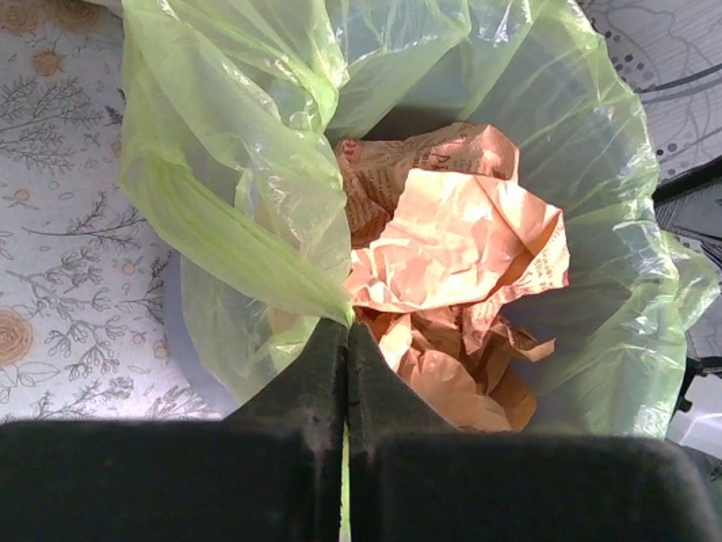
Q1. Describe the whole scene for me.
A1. A black gripper is pinching the edge of a translucent green bag that lines a bin. Crumpled brown paper with red print sits inside the bag. The bin is surrounded by pale patterned surfaces, one with a floral print on the left.

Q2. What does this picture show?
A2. A black gripper holding part of a green plastic bag in a bin with crumpled brown paper inside.

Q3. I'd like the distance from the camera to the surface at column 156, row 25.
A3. About 147 mm

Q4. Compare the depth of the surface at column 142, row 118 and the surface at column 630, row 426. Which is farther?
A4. The surface at column 630, row 426

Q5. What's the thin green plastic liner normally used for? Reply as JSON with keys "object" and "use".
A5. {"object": "green plastic liner", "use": "lining a bin to hold rubbish and make it easy to empty"}

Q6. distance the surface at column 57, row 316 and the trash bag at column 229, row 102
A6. About 304 mm

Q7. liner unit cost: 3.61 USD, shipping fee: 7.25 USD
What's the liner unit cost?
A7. 3.61 USD

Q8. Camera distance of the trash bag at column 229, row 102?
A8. About 157 mm

